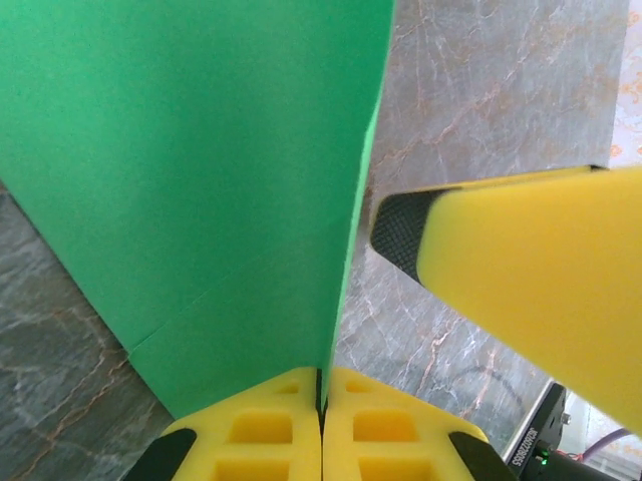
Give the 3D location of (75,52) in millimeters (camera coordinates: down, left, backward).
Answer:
(-31, 39, -63)

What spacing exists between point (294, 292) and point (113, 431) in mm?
51

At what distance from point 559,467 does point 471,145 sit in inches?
10.91

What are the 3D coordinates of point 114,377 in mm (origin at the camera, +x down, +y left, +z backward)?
(27, 39, -76)

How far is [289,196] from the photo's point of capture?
100 millimetres

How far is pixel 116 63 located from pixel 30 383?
0.057m

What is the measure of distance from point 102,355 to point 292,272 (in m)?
0.048

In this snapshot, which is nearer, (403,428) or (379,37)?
(403,428)

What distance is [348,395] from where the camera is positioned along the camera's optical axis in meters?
0.075

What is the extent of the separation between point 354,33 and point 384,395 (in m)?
0.093

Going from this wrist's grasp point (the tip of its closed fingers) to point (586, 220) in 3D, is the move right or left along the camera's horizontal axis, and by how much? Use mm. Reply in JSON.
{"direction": "right", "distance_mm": 33}

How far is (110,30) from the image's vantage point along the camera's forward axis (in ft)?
0.217

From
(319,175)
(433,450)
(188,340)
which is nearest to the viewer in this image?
(433,450)

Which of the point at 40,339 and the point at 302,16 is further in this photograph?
the point at 302,16

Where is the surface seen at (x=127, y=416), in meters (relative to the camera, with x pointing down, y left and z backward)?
(0.036, 0.038, -0.079)

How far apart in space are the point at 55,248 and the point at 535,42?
0.244 meters

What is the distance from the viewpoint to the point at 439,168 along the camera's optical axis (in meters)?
0.156

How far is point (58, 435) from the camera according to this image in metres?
0.071

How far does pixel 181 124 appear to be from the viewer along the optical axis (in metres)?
0.077

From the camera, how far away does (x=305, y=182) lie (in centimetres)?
10.3

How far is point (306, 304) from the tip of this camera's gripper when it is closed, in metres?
0.024

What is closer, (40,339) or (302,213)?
(40,339)

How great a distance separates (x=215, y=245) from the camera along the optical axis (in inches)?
3.43

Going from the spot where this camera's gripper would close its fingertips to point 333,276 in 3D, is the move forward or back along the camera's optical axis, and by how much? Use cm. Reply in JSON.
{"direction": "forward", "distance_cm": 2.3}

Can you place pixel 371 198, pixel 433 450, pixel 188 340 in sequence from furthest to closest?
1. pixel 371 198
2. pixel 188 340
3. pixel 433 450

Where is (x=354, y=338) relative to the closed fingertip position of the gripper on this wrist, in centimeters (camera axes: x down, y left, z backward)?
(-0.2, -1.2, -3.8)

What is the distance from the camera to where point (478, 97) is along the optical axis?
17.2 centimetres
